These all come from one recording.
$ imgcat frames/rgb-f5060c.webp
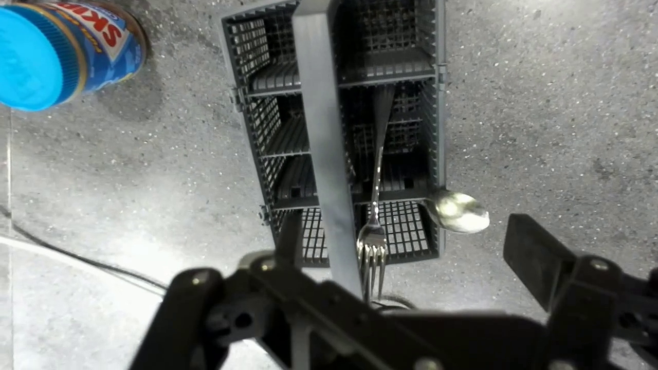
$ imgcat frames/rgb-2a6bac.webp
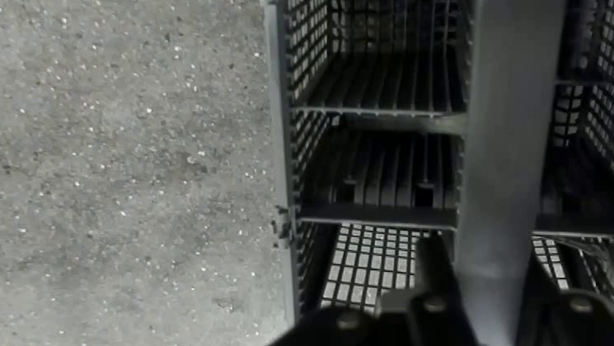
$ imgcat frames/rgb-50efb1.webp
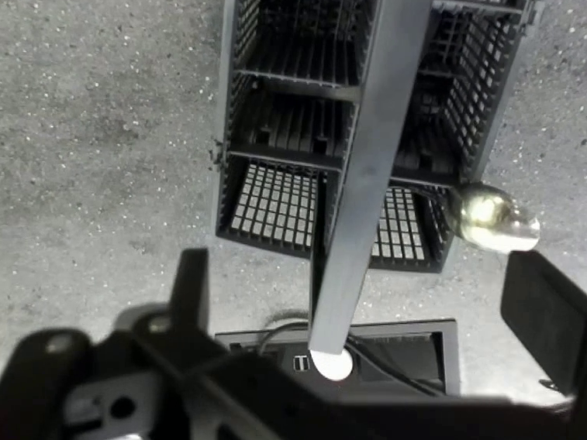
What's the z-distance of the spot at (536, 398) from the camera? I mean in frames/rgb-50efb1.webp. 0.572 metres or so.
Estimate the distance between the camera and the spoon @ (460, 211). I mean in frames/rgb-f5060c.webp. The depth is 0.281 metres.
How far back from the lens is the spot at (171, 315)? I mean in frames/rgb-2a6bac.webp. It's roughly 0.475 metres from the lens.
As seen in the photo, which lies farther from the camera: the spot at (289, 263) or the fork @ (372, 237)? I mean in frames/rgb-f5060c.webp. That would be the fork @ (372, 237).
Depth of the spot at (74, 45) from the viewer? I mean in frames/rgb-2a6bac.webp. The depth is 0.394 metres.
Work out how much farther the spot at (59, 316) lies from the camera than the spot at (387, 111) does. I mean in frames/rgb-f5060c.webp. By about 0.252 metres.
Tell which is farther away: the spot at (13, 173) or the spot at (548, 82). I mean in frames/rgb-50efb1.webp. I think the spot at (13, 173).
